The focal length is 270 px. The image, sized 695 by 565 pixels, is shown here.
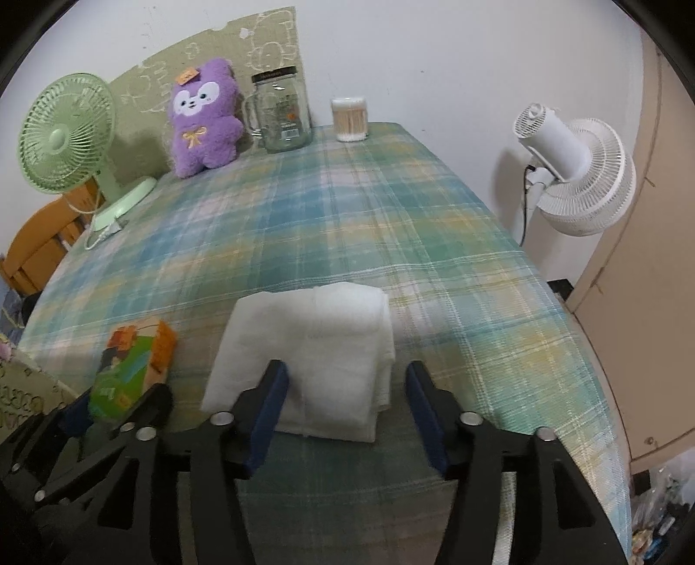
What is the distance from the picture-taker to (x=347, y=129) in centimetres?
36.1

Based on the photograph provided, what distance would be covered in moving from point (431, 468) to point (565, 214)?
1.740 ft

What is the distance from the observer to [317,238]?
0.21m

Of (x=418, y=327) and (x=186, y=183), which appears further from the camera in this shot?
(x=186, y=183)

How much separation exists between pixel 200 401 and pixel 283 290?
89 mm

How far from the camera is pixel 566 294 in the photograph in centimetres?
94.0

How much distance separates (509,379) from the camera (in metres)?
0.12

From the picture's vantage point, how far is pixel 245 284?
18.3cm

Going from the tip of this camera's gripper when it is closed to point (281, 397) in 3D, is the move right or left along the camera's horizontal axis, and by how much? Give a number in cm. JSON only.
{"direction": "left", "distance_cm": 2.7}

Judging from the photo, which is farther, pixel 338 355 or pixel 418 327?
pixel 418 327

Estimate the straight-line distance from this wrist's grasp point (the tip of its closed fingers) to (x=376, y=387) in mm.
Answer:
17

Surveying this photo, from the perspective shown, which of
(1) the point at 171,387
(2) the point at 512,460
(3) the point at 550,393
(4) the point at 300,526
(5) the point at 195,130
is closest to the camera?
(2) the point at 512,460

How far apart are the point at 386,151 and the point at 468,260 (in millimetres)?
233

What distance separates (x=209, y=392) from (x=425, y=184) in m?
0.26

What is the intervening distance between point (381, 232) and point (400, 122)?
15.96 inches

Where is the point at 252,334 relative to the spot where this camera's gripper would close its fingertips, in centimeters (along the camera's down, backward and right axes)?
(-1.8, -0.6, -5.0)

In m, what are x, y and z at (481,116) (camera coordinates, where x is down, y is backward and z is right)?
(-0.406, -0.433, 0.303)

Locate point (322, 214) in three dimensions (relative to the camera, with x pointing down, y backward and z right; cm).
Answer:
(-7.6, -23.0, -2.0)

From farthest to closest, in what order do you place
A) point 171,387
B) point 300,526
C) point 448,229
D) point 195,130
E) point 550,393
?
1. point 195,130
2. point 448,229
3. point 171,387
4. point 550,393
5. point 300,526

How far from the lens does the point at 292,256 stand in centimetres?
19.7

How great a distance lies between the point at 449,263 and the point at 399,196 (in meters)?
0.10

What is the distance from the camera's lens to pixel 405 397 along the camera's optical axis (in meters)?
0.12

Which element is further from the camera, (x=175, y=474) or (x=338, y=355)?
(x=338, y=355)

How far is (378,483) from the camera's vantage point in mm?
97

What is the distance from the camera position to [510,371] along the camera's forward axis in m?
0.12

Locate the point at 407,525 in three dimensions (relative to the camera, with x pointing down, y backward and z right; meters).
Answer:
(0.096, -0.082, 0.027)

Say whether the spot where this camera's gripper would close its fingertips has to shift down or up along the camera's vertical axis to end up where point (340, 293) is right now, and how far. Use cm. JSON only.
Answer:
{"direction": "up", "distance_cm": 4.0}
